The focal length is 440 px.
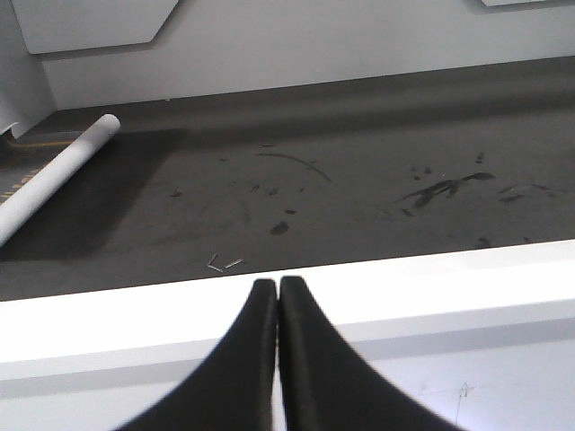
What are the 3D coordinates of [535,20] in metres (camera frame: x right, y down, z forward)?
(0.570, -0.390, 0.991)

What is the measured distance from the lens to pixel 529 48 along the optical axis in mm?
1023

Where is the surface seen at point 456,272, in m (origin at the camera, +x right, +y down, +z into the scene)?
(0.139, 0.061, 0.346)

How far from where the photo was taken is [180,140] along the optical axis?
755 mm

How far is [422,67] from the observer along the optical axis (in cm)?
102.9

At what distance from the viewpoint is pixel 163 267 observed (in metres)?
0.424

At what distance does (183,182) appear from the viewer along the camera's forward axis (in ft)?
1.951

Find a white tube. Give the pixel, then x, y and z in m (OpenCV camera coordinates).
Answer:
(54, 174), at (-0.298, -0.027, 0.589)

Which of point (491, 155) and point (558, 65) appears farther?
point (558, 65)

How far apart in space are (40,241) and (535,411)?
1.682ft

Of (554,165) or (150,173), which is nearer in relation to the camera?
(554,165)

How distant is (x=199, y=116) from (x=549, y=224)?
64.1cm

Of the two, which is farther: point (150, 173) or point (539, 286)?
point (150, 173)

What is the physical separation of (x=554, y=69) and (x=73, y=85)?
1.050 meters

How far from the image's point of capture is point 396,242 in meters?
0.423

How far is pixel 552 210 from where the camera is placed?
448 millimetres

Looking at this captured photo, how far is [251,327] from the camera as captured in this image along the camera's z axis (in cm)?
8.8

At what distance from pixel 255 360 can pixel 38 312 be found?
340mm
